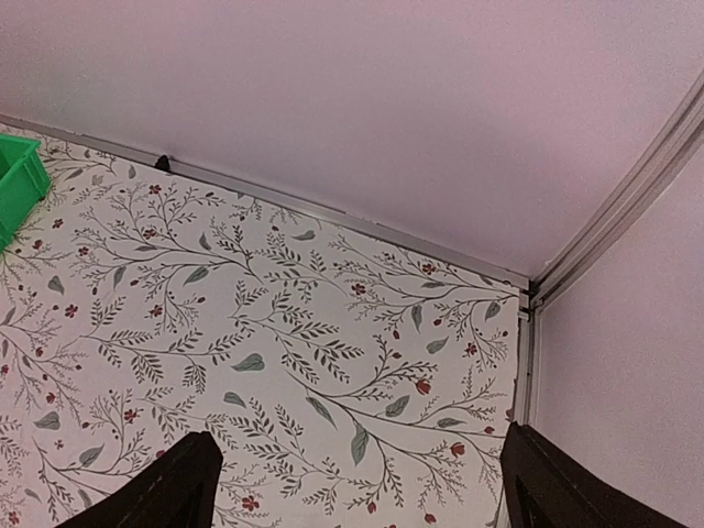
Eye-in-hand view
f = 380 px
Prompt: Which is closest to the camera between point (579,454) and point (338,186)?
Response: point (579,454)

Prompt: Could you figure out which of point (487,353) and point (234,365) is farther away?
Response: point (487,353)

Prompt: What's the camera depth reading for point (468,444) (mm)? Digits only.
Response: 332

